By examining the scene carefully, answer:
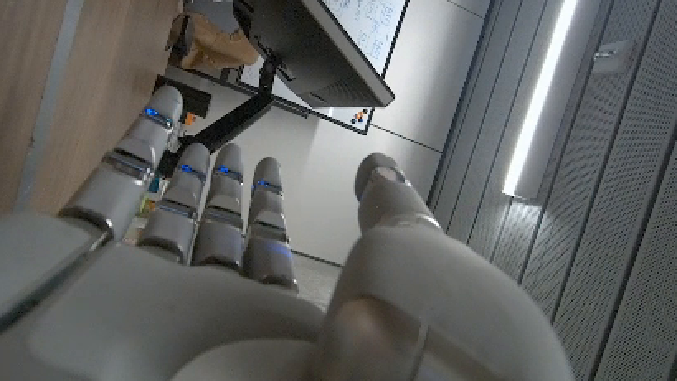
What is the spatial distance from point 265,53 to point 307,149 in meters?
1.319

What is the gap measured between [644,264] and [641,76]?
676mm

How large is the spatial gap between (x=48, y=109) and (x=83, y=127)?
65 millimetres

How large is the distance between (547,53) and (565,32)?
101mm

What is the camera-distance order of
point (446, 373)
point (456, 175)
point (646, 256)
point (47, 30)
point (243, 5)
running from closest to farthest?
point (446, 373) < point (47, 30) < point (243, 5) < point (646, 256) < point (456, 175)

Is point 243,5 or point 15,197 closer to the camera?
point 15,197

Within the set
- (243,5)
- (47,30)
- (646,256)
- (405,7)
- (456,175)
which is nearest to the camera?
(47,30)

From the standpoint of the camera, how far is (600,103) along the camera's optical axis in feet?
5.512

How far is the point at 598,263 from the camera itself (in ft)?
5.007

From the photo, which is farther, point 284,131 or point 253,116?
point 284,131

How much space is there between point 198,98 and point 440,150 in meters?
2.201

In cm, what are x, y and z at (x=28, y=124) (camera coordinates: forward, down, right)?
(17.9, -3.3, -16.9)

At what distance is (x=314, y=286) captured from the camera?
1936 millimetres

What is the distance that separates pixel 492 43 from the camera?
2372mm

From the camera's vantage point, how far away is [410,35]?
237.0 cm

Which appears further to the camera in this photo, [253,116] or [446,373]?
[253,116]

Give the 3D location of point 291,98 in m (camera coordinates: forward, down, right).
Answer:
(2.003, -0.478, -0.273)

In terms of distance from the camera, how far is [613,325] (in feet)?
4.678

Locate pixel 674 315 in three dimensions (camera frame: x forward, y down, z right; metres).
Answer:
(1.289, 0.357, 1.026)

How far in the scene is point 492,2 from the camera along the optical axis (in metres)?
2.474

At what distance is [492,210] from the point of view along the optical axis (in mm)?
2038

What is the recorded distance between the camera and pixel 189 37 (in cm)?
135.7

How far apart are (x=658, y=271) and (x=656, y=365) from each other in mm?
273
